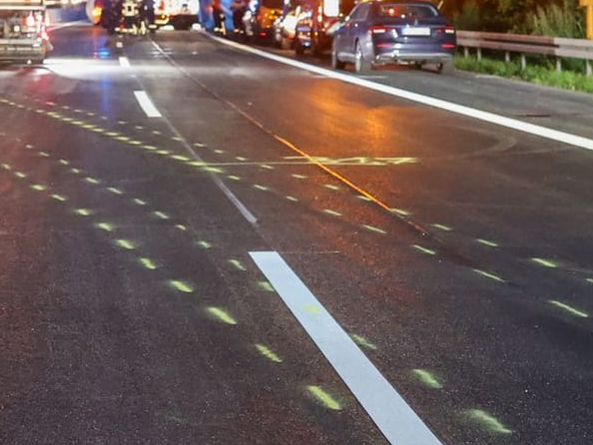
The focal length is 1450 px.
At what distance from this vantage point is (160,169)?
41.8 ft

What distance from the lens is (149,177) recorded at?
12.2m

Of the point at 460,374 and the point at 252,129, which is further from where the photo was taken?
the point at 252,129

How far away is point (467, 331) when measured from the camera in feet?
22.4

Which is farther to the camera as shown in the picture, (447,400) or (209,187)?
(209,187)

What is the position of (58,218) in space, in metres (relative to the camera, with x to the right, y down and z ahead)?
(-1.64, -0.02, 9.92)

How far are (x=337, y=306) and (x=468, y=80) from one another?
65.3 feet

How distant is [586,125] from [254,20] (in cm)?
3401

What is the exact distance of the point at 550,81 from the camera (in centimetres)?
2589

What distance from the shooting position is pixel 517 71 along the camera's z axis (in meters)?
29.3

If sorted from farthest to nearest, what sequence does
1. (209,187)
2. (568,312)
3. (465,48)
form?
1. (465,48)
2. (209,187)
3. (568,312)

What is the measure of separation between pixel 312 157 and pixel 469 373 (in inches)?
312

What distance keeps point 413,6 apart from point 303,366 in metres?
23.8

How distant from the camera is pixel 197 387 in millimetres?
5789

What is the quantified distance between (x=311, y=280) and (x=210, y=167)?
509cm

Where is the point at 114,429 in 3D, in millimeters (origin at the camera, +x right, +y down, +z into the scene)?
(-653, 740, 5211)

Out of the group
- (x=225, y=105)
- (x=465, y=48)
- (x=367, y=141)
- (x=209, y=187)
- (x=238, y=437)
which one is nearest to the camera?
(x=238, y=437)

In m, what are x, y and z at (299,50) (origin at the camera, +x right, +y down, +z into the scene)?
(0.06, -4.73, 39.87)

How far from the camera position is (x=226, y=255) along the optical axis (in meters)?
8.69

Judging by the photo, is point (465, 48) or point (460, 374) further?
point (465, 48)

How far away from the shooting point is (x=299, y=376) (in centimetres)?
600

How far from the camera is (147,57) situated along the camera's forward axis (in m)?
35.7

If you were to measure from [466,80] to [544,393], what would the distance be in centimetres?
2134
